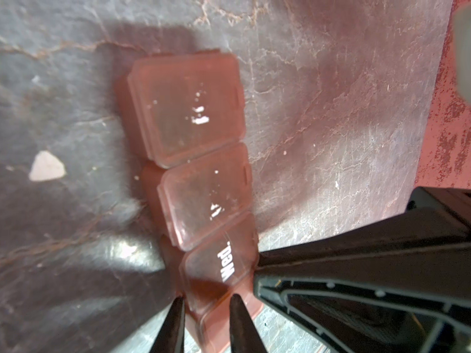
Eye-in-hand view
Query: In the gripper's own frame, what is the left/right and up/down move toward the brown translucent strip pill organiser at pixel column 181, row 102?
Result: left by 0.7 centimetres, then up by 8.0 centimetres
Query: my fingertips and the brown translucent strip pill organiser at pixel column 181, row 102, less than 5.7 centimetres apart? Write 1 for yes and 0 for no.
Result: 0
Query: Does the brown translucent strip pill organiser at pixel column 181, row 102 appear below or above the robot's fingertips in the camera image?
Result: above
